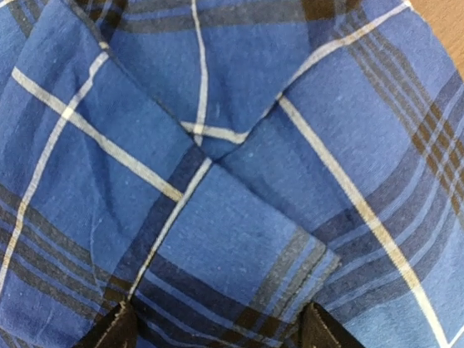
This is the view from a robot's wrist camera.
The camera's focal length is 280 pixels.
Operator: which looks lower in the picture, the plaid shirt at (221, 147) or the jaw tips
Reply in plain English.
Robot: The jaw tips are lower in the picture.
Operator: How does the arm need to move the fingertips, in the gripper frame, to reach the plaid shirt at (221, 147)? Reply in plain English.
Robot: The gripper-frame move from the fingertips to the plaid shirt at (221, 147) is 0 millimeters right, 56 millimeters up and 27 millimeters forward.
